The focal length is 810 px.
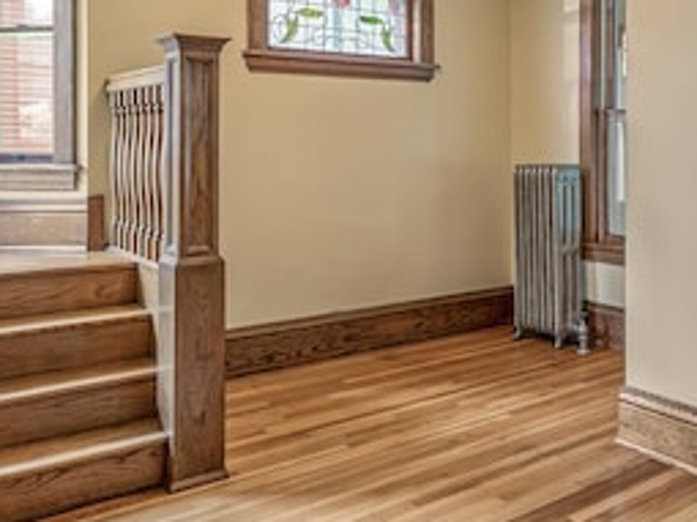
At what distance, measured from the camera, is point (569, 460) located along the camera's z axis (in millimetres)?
3279

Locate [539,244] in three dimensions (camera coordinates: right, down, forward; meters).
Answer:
(1.22, -0.10, 5.07)

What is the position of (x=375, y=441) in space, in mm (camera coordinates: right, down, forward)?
(145, 751, 3651)

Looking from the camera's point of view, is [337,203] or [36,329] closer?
[36,329]

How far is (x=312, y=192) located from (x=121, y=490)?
6.94 feet

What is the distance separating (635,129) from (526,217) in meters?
2.01

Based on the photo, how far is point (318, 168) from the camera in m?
4.95

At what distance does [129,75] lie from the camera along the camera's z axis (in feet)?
12.9

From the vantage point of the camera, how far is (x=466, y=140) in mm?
5459

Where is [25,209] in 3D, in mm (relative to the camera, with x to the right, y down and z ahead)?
(-1592, -300, 4557)

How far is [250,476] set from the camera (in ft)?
11.2

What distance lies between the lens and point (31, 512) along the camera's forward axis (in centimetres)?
319

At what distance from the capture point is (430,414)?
3.95 m

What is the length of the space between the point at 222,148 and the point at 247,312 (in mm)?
924

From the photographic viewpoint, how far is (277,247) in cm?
486

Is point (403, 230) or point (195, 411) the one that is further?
point (403, 230)

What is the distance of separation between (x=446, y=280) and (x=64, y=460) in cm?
284

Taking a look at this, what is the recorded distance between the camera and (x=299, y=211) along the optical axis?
16.1ft

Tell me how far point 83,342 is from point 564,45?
332cm

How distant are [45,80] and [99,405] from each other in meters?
1.96

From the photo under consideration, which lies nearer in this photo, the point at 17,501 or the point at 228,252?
the point at 17,501
